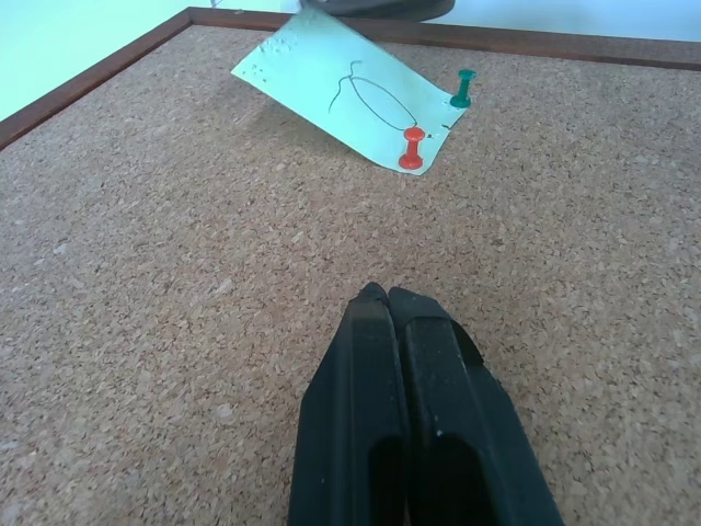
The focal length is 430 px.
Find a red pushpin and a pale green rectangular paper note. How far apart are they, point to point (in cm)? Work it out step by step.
Red pushpin: at (410, 161), depth ≈ 14.3 cm
Pale green rectangular paper note: at (314, 66), depth ≈ 15.7 cm
Offset in the image plane ≈ 5.1 cm
Depth offset = 15.7 - 14.3 = 1.4 cm
Straight-line distance = sqrt(offset in the image plane^2 + depth offset^2) = sqrt(5.1^2 + 1.4^2) = 5.3 cm
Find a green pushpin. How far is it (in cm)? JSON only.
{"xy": [461, 101], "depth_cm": 16.3}
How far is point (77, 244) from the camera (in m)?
0.14
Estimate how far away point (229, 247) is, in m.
0.13
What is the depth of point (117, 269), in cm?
12.7
